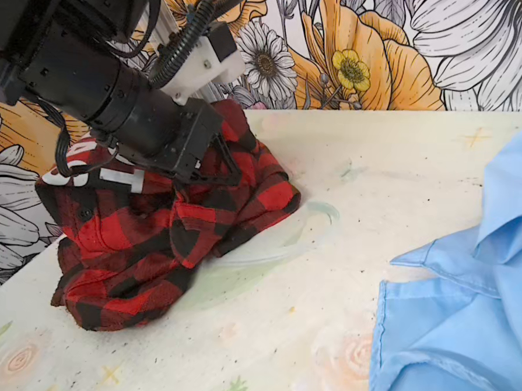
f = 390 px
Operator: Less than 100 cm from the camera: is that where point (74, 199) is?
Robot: Yes.
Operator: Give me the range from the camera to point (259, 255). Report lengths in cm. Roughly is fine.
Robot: The camera sees point (259, 255) at a depth of 42 cm.
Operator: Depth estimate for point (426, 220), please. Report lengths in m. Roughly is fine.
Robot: Seen from the camera, point (426, 220) lies at a depth of 0.35 m.
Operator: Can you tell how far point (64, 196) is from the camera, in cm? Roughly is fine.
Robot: The distance from the camera to point (64, 196) is 40 cm.
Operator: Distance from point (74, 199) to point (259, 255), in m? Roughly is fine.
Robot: In the real scene, point (259, 255) and point (74, 199) are separated by 0.17 m, point to point.
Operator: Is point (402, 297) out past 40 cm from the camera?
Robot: No.
